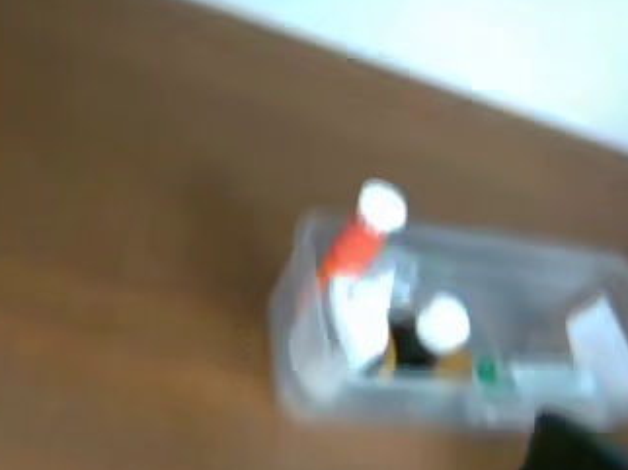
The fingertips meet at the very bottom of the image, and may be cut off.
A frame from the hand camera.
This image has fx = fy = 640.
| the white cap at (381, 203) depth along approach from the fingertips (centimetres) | 32.8 |
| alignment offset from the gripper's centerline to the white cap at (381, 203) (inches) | right 4.2, then down 4.2 |
